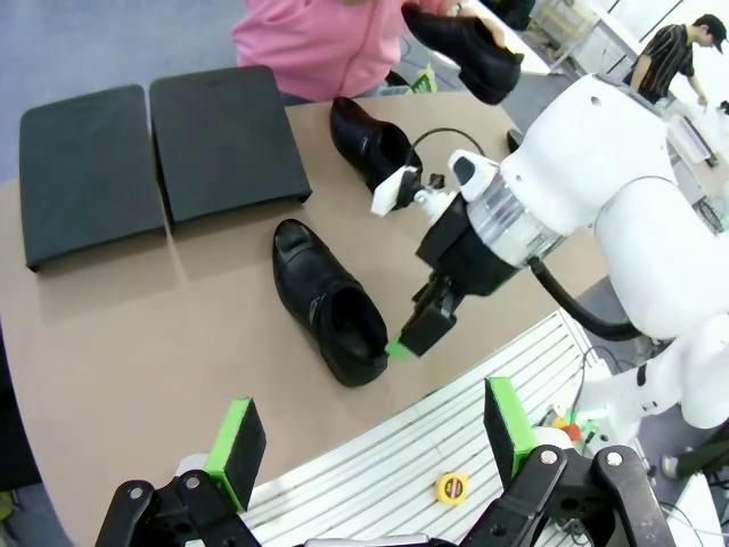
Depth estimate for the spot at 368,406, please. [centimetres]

around 57.4 centimetres

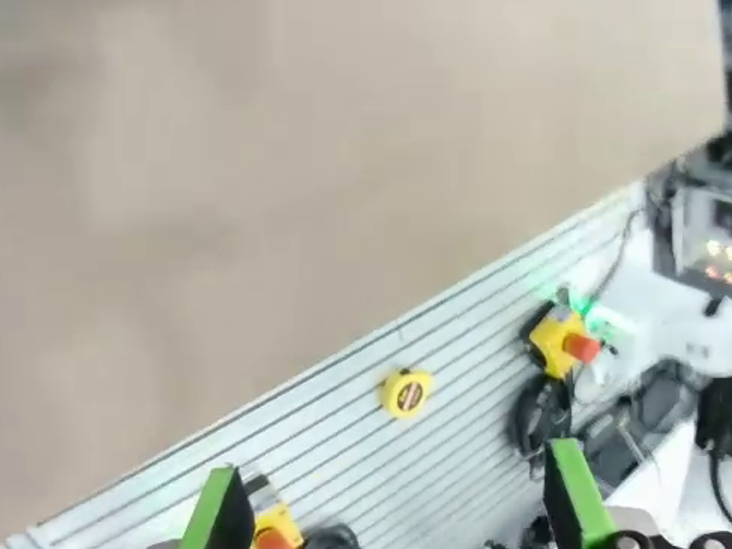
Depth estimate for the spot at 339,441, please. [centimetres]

around 63.7 centimetres

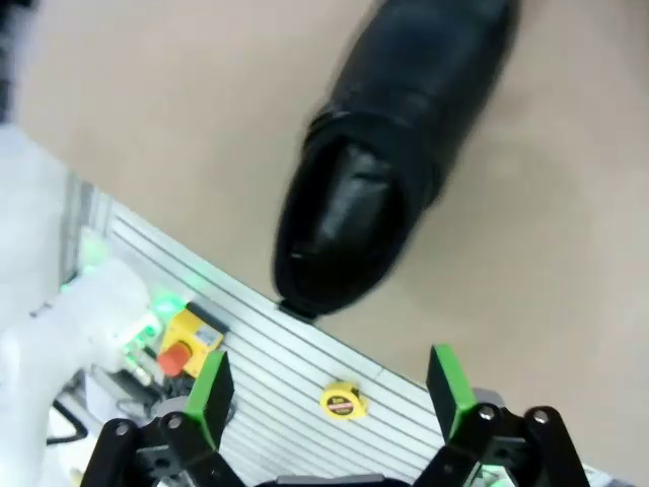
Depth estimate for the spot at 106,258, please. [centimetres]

around 54.0 centimetres

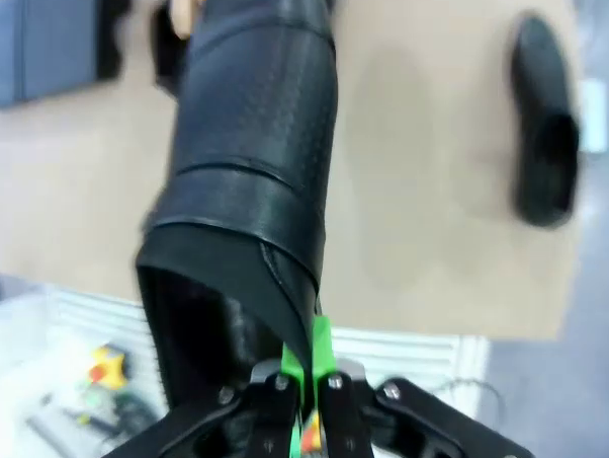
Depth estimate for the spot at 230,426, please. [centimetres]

around 9.2 centimetres

